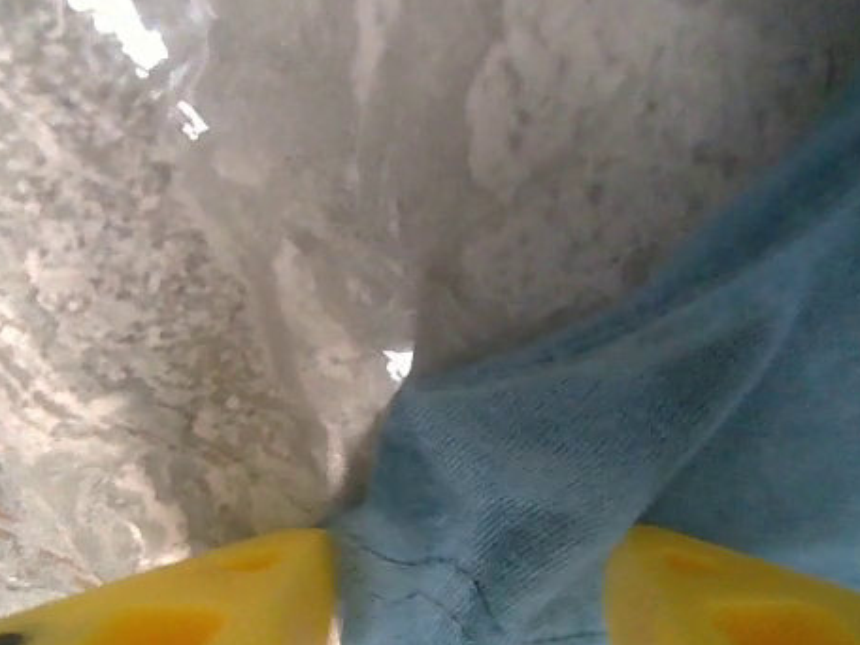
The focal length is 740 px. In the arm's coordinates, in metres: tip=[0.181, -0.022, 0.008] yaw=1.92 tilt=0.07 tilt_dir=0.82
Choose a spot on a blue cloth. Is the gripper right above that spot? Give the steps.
Blue cloth: pixel (817, 398)
Going straight down, the gripper lands at: (466, 566)
Offset right in the image: about 0.036 m
Offset up in the image: about 0.028 m
Image right, in the arm's axes = (cos(yaw), sin(yaw)) = (cos(1.92), sin(1.92)) = (-0.342, 0.940)
Image up, in the arm's axes = (-sin(yaw), cos(yaw)) = (-0.940, -0.342)
Move = offset right * image right + offset up * image up = 0.036 * (-0.342, 0.940) + 0.028 * (-0.940, -0.342) = (-0.039, 0.024) m
New position = tip + move = (0.181, -0.022) + (-0.039, 0.024) = (0.142, 0.002) m
Distance to move = sqrt((-0.039)^2 + 0.024^2) = 0.046 m
Lined up (within 0.02 m)? 0.046 >= 0.02, so no
